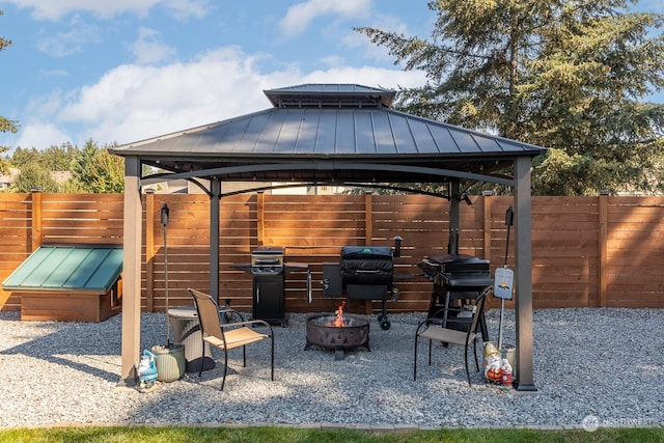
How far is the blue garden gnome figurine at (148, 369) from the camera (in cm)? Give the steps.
Opposite edges: (144, 349), (149, 388)
Actual size ~ 35.0 cm
Size in the image = sqrt((149 - 144)**2 + (388 - 349)**2) = 39 px
Focal length ~ 480 px
Depth = focal length * actual size / size in the image = 480 * 35.0 / 39 = 430.8 cm
